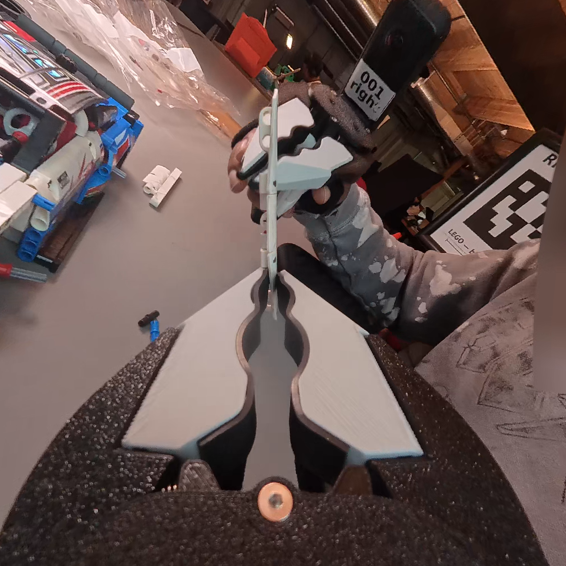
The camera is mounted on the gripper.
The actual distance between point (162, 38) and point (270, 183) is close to 599 mm.
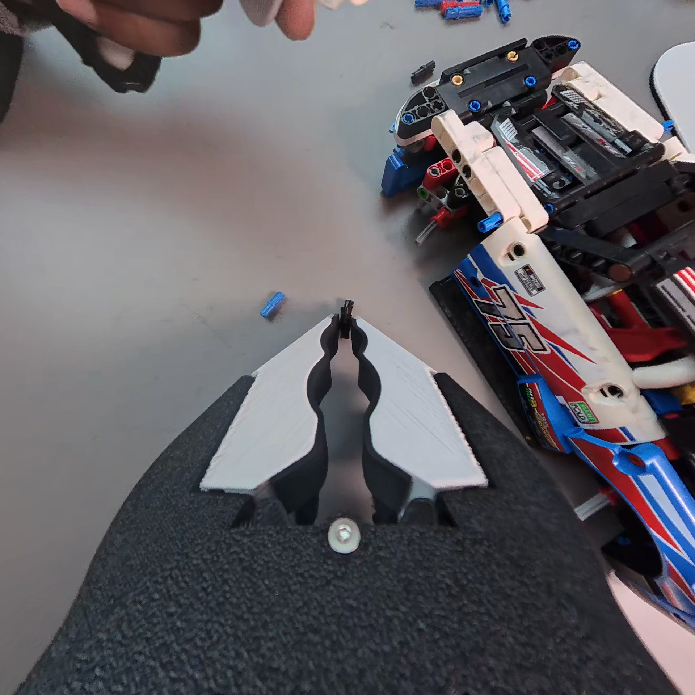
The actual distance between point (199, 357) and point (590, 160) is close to 196 mm.
